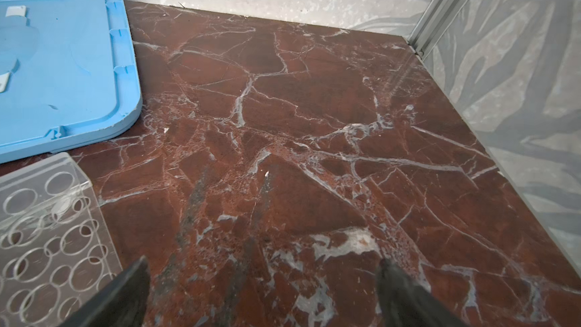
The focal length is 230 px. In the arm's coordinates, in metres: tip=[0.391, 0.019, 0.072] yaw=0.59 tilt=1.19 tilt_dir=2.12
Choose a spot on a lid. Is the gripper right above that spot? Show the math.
Lid: pixel (44, 91)
Where the gripper would land: (246, 296)
Error right in the image ≈ -0.198 m
Error up in the image ≈ 0.152 m
Image right, in the arm's axes = (cos(yaw), sin(yaw)) = (cos(0.59), sin(0.59)) = (0.831, 0.556)
Image up, in the arm's axes = (-sin(yaw), cos(yaw)) = (-0.556, 0.831)
Move = error right · image right + error up · image up = -0.198 · (0.831, 0.556) + 0.152 · (-0.556, 0.831) = (-0.249, 0.016) m
Target = tip + move = (0.391, 0.019) + (-0.249, 0.016) = (0.142, 0.035) m
Distance to move = √((-0.249)² + 0.016²) = 0.250 m
Lined up (within 0.02 m)? 0.250 ≥ 0.02, so no
